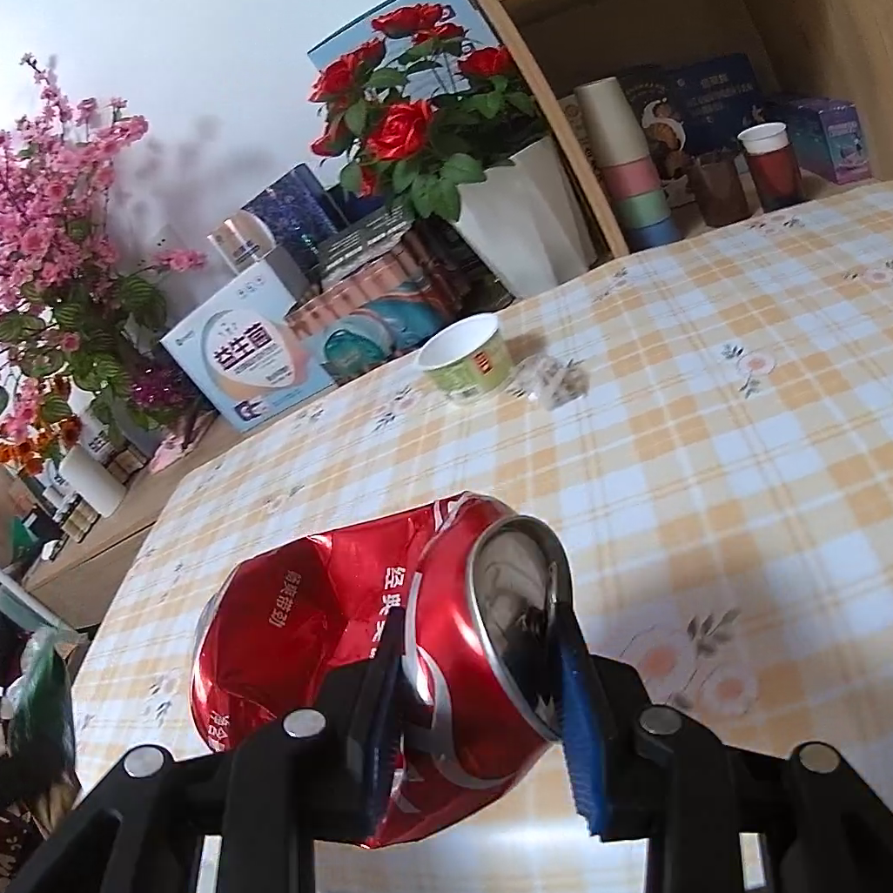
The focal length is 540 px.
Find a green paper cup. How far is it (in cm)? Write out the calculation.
Location: (466, 359)
Edge pixels: (427, 377), (505, 344)
Size in pixels = √((505 - 427)² + (377 - 344)²) = 85 px
Physical size ≈ 7.5 cm
Distance from the camera = focal length · physical size / size in pixels = 540 · 7.5 / 85 = 47.6 cm
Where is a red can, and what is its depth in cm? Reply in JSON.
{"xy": [302, 610], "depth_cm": 14.2}
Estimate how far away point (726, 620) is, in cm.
23.1
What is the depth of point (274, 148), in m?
0.809
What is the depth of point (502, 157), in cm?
52.6
